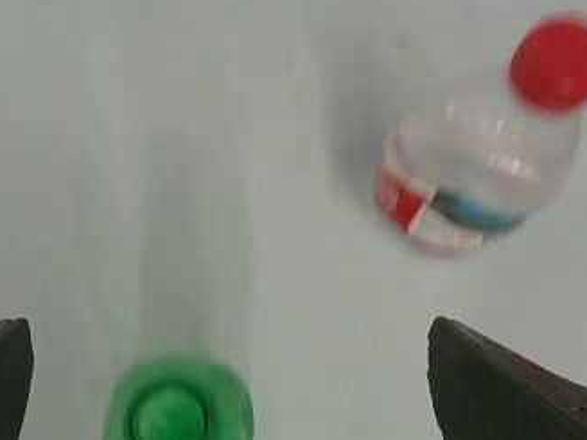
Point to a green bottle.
(175, 431)
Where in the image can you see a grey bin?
grey bin not found
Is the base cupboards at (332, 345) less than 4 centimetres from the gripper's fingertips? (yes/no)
not visible
